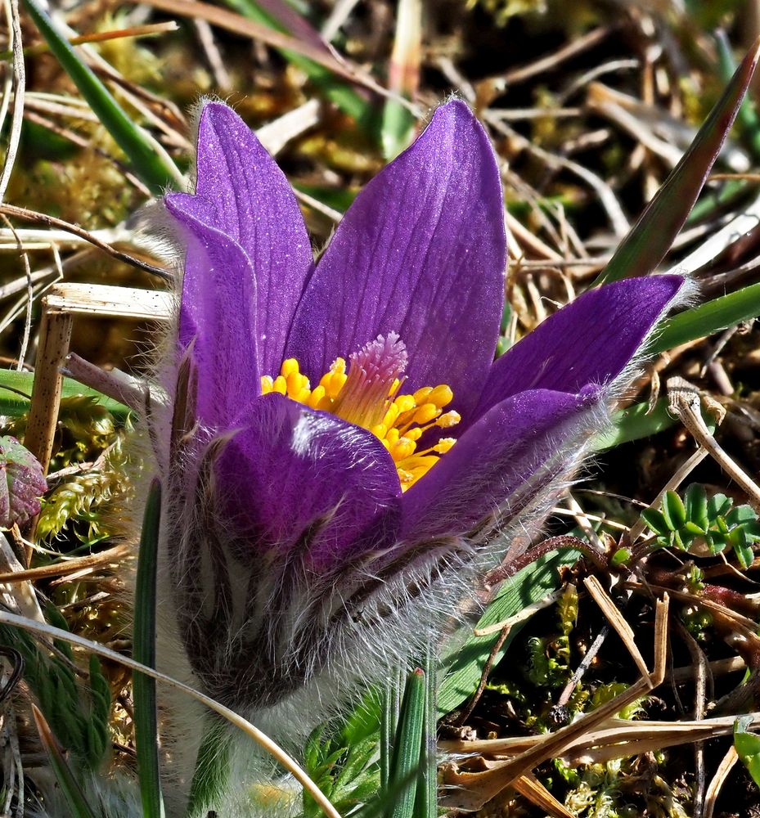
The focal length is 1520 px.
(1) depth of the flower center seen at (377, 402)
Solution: Looks like 13.4 cm.
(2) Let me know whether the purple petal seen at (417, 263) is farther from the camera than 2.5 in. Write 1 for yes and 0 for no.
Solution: 1
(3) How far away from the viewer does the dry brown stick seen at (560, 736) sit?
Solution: Somewhere near 13.1 cm.
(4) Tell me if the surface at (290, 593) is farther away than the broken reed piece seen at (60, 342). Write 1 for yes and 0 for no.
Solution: 0
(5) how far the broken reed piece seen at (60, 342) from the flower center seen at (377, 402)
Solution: Somewhere around 3.2 cm.
